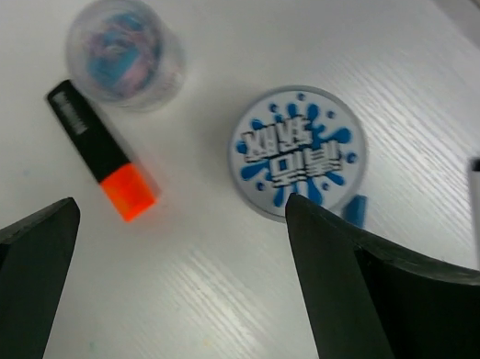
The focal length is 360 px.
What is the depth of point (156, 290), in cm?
25.2
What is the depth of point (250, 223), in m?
0.238
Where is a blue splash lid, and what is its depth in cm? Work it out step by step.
Location: (297, 141)
Opposite edges: (230, 165), (364, 136)
Apparent size = √((364 − 230)² + (165 − 136)²) = 137 px
True size ≈ 6.0 cm
Depth = focal length × true size ÷ apparent size = 360 × 6.0 ÷ 137 = 15.8 cm
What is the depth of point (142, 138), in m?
0.248
